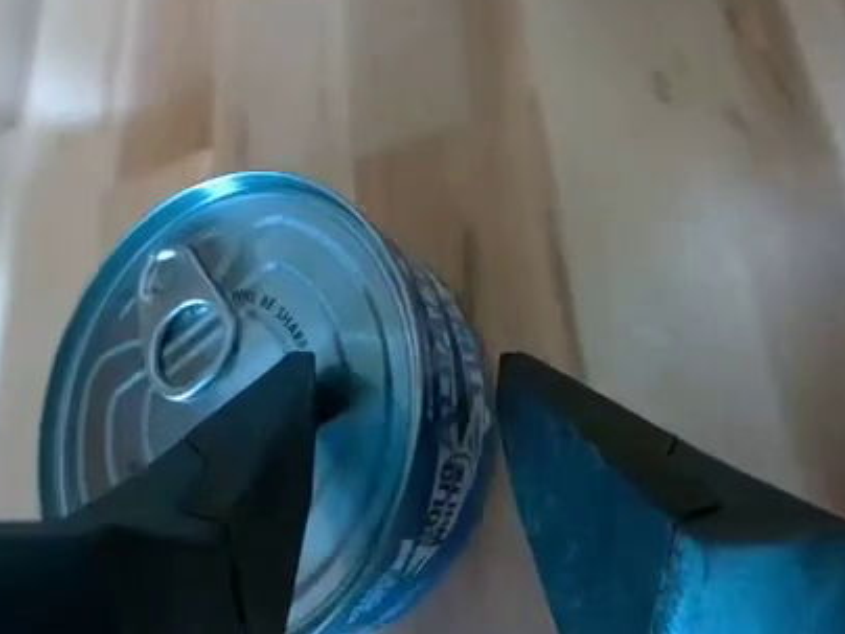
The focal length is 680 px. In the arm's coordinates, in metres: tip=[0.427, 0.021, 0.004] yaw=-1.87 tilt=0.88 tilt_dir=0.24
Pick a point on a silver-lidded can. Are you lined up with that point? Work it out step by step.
Silver-lidded can: at (254, 273)
Where the gripper would land if lowered straight down: (416, 387)
Gap right in the picture ≈ -0.023 m
Gap up in the picture ≈ 0.020 m
Picture right, in the arm's axes = (cos(yaw), sin(yaw)) = (cos(-1.87), sin(-1.87)) = (-0.295, -0.956)
Picture up, in the arm's axes = (-sin(yaw), cos(yaw)) = (0.956, -0.295)
Move = gap right · picture right + gap up · picture up = -0.023 · (-0.295, -0.956) + 0.020 · (0.956, -0.295) = (0.026, 0.016) m
Goal = tip + move = (0.427, 0.021) + (0.026, 0.016) = (0.453, 0.037) m
Length of the move = √(0.026² + 0.016²) = 0.031 m
Lined up (within 0.02 m)? 0.031 ≥ 0.02, so no
